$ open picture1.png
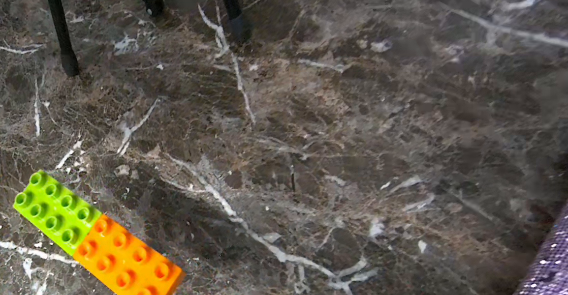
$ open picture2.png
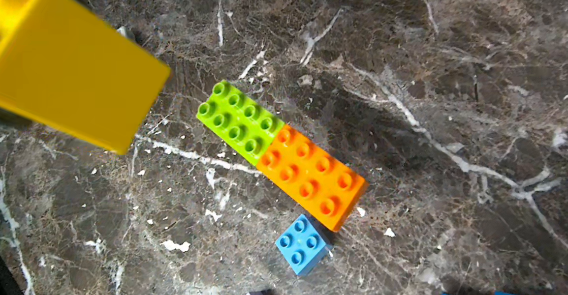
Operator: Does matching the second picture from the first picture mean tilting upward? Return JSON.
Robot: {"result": "no"}
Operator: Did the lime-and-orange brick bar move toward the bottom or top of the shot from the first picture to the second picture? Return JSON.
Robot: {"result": "top"}
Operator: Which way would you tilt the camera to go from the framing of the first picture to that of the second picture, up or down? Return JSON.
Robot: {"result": "down"}
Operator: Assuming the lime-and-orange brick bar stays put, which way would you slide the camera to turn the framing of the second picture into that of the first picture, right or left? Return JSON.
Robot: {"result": "right"}
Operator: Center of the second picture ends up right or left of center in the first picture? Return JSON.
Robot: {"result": "left"}
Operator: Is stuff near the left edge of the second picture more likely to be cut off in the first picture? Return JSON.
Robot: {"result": "yes"}
